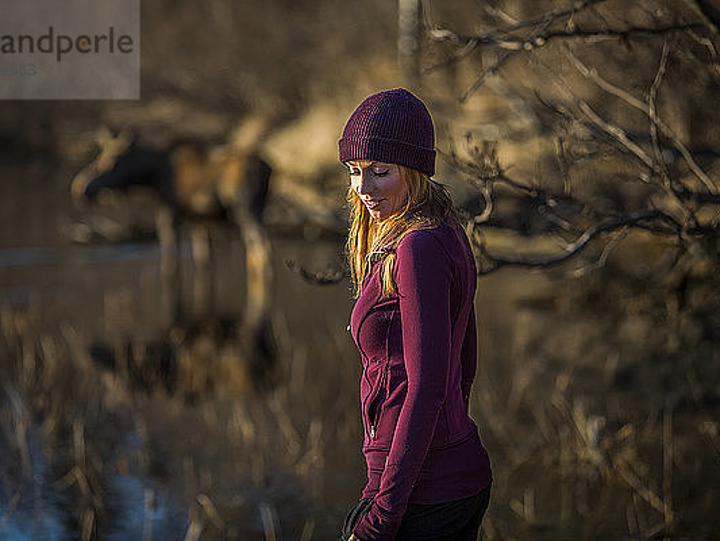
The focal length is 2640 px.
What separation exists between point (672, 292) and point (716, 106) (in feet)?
9.16

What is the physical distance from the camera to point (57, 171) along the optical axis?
5243 centimetres

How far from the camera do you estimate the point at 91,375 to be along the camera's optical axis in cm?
1846

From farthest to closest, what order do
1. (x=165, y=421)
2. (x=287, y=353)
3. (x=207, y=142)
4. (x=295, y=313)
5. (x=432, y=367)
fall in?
(x=207, y=142), (x=295, y=313), (x=287, y=353), (x=165, y=421), (x=432, y=367)

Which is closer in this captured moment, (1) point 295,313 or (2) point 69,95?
(1) point 295,313

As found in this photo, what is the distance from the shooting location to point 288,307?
84.3 ft

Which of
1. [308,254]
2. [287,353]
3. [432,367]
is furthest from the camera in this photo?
[308,254]

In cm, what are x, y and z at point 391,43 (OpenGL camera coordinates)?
(50, 363, -4232)

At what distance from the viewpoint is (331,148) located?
116 ft

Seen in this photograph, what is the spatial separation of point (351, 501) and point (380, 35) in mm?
30682

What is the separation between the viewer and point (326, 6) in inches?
1903

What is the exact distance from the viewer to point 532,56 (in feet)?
43.6

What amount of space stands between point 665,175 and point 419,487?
5358 millimetres

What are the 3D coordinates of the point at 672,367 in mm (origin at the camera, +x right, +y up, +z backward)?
(2218, -686, -18750)

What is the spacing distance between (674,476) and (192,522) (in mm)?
2854

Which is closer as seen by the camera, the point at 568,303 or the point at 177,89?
the point at 568,303

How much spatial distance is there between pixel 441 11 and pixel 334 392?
17.4 meters

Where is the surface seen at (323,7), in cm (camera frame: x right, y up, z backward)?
(-67, 484, -4856)

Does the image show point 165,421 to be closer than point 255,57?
Yes

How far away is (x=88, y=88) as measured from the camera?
4659 centimetres

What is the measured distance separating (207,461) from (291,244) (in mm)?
21412

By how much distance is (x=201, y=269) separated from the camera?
102 ft

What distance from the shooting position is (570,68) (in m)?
24.0
